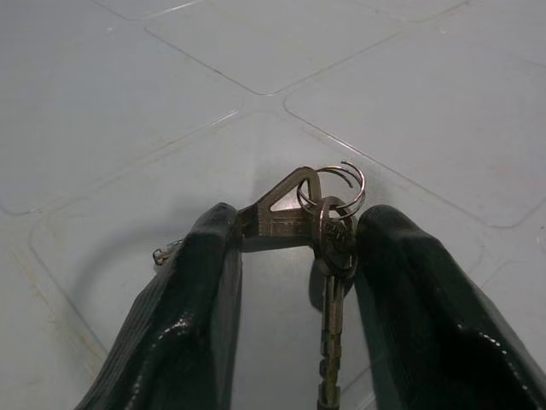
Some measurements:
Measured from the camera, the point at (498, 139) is 13.6 centimetres away.
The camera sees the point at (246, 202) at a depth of 11.7 centimetres.
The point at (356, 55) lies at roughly 17.1 centimetres from the camera.
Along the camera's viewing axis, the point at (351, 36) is 18.4 centimetres out.
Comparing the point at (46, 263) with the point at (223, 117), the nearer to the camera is the point at (46, 263).
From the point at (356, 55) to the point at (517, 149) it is 8.3 centimetres.
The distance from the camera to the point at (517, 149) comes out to 13.3 centimetres.
